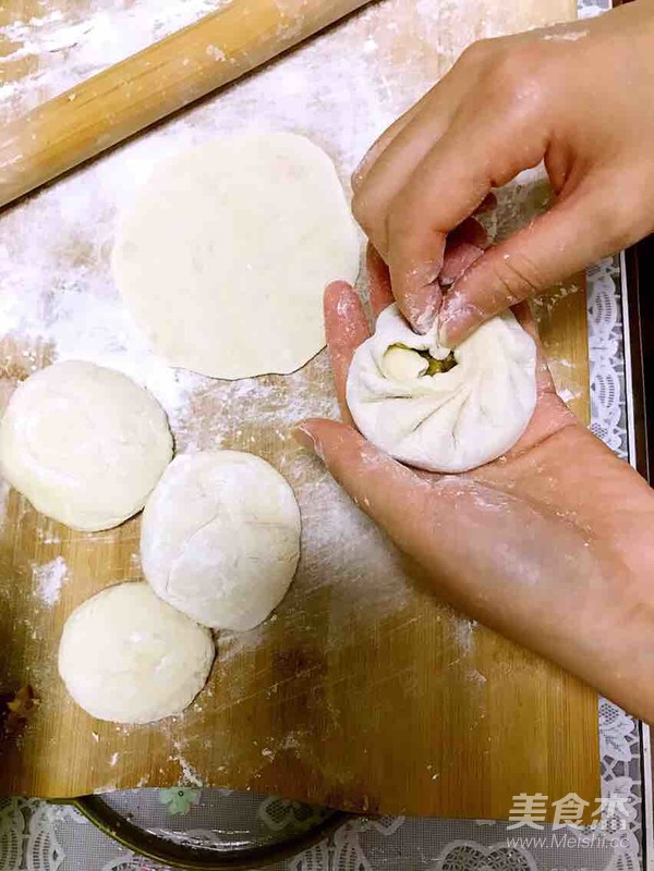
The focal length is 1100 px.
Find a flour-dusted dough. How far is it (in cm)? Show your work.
Location: (238, 255)
Edge pixels: (170, 362), (307, 139)
Span in the image = √((307 - 170)² + (362 - 139)²) = 262 px
Real span ≈ 10.2 cm
Depth = focal length · real span / span in the image = 1100 · 10.2 / 262 = 42.8 cm
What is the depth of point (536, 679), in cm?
39.7
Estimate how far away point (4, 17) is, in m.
0.463
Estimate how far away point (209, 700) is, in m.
0.408
